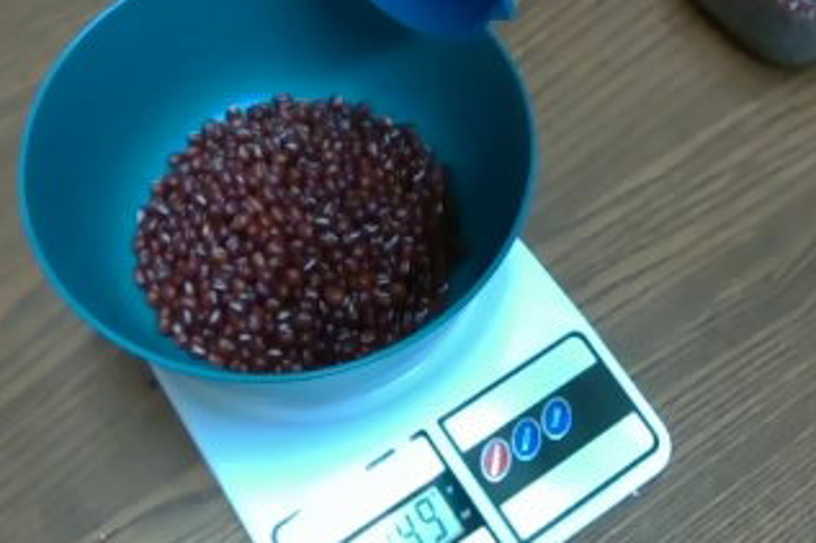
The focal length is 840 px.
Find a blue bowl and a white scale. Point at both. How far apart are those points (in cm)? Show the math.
Blue bowl: at (248, 27), depth: about 32.4 cm
White scale: at (408, 485), depth: about 30.8 cm
Difference in the image plane: about 18.5 cm
Depth difference = 32.4 - 30.8 = 1.6 cm
Distance = sqrt(difference in the image plane^2 + depth difference^2) = sqrt(18.5^2 + 1.6^2) = 18.6 cm
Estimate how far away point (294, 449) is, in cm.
31.1
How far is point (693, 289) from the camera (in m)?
0.364
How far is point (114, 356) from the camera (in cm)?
34.9
